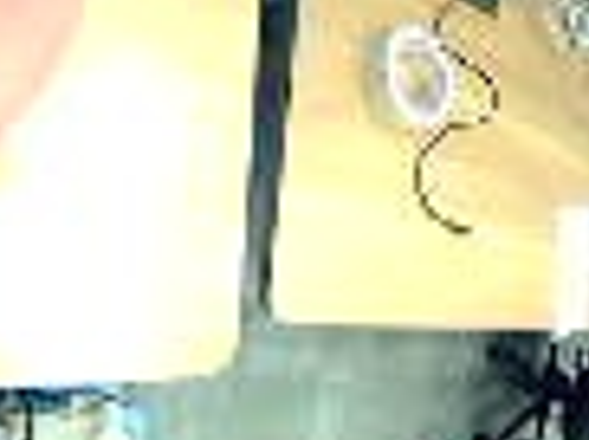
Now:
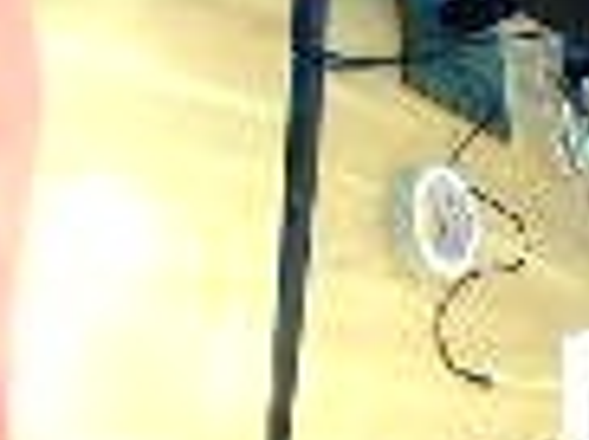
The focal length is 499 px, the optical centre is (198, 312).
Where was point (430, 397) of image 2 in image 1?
[409, 238]
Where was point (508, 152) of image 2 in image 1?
[493, 23]
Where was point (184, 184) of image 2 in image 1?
[169, 33]
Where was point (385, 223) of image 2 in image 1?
[362, 76]
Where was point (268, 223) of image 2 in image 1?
[243, 66]
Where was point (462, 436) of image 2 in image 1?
[443, 280]
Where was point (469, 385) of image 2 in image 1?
[448, 232]
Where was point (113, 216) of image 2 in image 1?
[111, 58]
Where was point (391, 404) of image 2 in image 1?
[370, 238]
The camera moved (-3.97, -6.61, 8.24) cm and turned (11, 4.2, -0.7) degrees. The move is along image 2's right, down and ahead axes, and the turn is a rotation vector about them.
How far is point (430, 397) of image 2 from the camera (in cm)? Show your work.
Same point in image 1: (409, 238)
Lens distortion: too large to triangulate
Estimated depth ≈ 49.7 cm
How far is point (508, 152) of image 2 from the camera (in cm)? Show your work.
Same point in image 1: (493, 23)
Lens distortion: too large to triangulate
Estimated depth ≈ 60.5 cm
